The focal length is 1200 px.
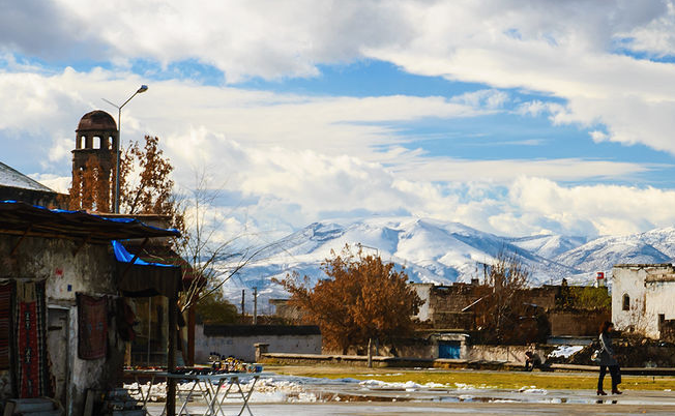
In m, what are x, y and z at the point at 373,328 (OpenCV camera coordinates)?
(2.02, 6.74, 67.76)

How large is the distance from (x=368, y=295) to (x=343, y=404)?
41803 millimetres

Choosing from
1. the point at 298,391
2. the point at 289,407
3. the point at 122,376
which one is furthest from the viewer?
the point at 298,391

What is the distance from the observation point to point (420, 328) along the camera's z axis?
249 ft

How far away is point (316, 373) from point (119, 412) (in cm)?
2535

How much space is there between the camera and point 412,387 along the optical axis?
3367 centimetres

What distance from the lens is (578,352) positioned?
2060 inches

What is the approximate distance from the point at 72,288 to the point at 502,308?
58.5 meters

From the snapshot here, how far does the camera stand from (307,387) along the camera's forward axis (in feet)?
113

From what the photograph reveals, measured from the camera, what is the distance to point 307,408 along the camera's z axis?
998 inches

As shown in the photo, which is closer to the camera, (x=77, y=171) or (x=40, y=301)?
(x=40, y=301)

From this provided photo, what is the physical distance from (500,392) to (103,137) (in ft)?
126

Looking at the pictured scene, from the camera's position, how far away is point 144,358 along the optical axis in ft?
149

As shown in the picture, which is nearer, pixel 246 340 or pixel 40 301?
pixel 40 301

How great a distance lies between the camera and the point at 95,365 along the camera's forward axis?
66.7 feet

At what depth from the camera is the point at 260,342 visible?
61.8 m

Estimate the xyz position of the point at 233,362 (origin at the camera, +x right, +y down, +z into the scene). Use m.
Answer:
(-3.79, 5.66, 44.64)

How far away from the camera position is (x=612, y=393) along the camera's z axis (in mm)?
29039

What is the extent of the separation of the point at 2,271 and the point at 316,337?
167 ft

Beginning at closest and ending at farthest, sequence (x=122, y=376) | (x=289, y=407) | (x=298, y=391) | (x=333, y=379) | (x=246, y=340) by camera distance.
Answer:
(x=122, y=376) < (x=289, y=407) < (x=298, y=391) < (x=333, y=379) < (x=246, y=340)

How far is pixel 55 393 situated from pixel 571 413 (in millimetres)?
9602

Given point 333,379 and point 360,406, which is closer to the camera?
point 360,406

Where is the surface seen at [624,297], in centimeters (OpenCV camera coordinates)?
(1849, 577, 7698)
